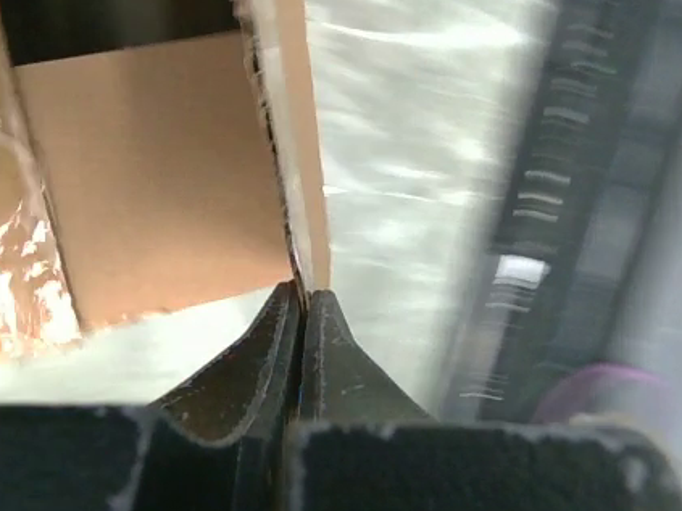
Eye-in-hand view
The depth at pixel <371, 63> is 32 cm.
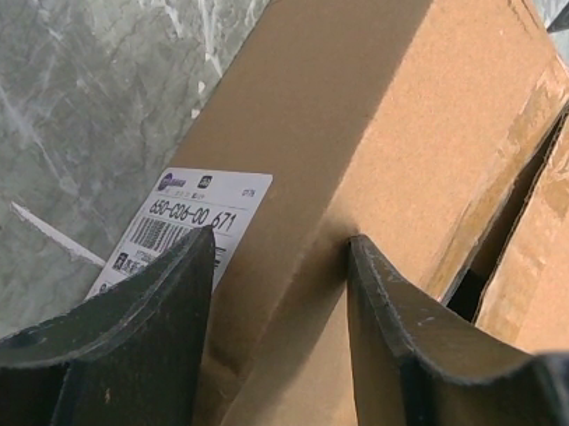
The depth at pixel <390, 180> is 15 cm.
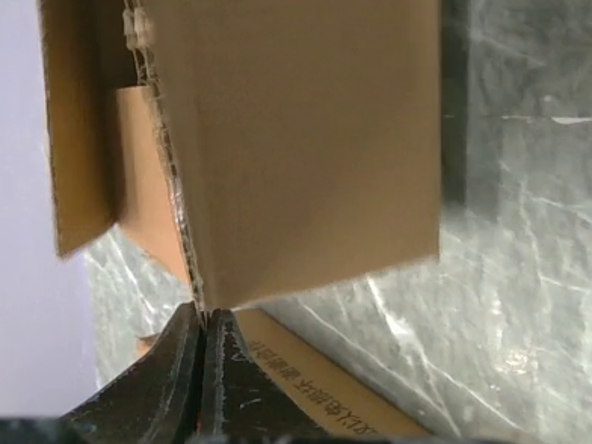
The depth at pixel <334, 420> is 31 cm.
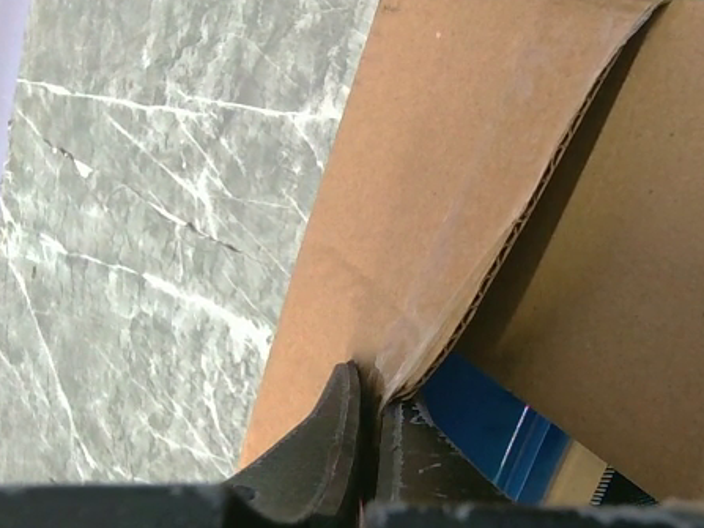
The depth at pixel <314, 353> is 16 cm.
